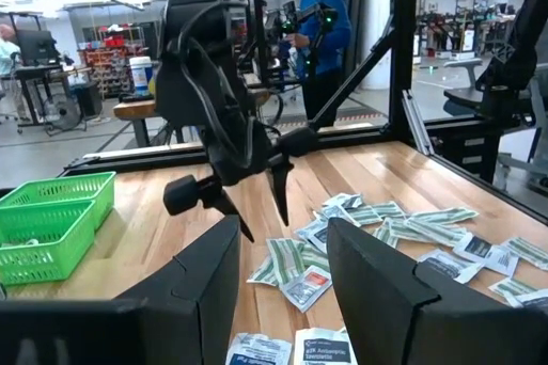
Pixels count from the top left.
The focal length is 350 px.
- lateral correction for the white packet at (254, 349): Left
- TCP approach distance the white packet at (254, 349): 12.9 cm
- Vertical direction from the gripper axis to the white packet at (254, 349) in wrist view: Down
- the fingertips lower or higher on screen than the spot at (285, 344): Higher
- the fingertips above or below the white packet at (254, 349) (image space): Above
